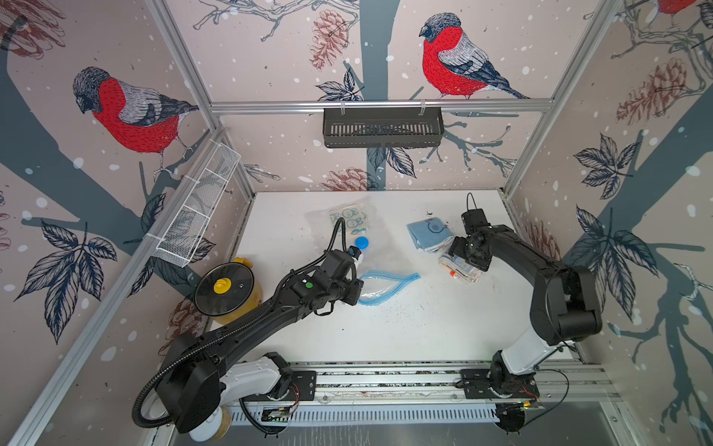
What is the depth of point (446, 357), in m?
0.809
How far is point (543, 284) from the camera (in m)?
0.476
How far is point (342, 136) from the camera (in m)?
0.938
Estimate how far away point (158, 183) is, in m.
0.754
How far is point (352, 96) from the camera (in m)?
0.954
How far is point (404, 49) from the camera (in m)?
0.842
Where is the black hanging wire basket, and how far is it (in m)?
(343, 127), 0.954 m
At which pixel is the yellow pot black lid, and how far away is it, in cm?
(224, 287), 79.1 cm
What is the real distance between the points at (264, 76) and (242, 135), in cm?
27.5
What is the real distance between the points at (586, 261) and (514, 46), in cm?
68.7
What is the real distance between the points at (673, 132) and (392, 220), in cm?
78.5
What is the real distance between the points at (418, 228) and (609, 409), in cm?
73.3
